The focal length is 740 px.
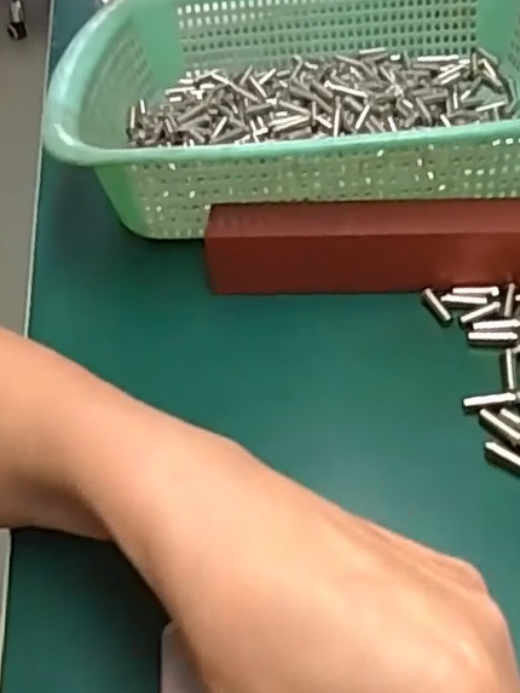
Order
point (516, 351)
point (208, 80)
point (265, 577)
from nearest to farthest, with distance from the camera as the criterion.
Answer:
point (265, 577)
point (516, 351)
point (208, 80)

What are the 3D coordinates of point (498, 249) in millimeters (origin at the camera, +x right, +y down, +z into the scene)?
(113, -46, 341)

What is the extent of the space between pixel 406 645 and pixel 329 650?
17 millimetres

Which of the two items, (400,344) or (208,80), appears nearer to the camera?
(400,344)

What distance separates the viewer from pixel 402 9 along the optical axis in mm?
470

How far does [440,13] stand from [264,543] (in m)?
0.406

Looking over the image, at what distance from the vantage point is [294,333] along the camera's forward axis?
373 mm

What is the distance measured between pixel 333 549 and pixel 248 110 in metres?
0.291

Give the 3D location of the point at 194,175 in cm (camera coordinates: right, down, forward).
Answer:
(-3.2, -8.2, 34.9)

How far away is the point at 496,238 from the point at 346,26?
0.232 m

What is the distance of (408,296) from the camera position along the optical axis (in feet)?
1.180

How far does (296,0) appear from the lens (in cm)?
60.6

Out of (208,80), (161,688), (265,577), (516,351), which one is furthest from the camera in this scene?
(208,80)

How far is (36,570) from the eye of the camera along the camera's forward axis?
0.958 ft

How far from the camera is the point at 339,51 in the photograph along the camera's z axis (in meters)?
0.492

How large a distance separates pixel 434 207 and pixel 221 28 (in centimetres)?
37.1

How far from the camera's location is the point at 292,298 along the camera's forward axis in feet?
1.220

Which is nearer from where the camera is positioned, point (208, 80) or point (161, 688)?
point (161, 688)

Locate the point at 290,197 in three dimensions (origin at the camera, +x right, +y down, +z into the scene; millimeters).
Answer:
(15, -74, 357)

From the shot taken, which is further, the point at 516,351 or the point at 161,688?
the point at 516,351

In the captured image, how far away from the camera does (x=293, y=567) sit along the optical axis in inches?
7.70

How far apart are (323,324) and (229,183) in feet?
0.272

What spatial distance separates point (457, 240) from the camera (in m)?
0.336
